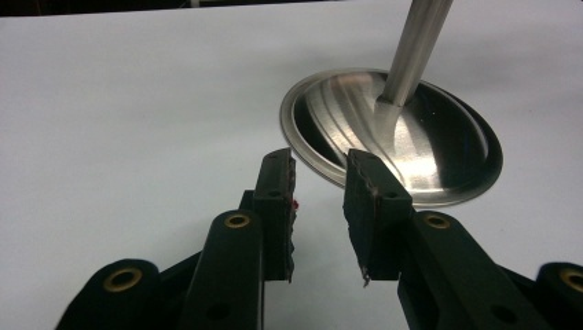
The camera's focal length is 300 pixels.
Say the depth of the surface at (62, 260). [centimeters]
12.2 centimeters
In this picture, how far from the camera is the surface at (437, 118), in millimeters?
201 millimeters
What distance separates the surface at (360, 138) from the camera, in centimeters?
18.2 centimeters
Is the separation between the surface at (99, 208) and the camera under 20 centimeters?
Yes
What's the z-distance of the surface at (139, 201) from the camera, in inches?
5.7 inches
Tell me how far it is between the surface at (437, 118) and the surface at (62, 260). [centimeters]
22.0 centimeters
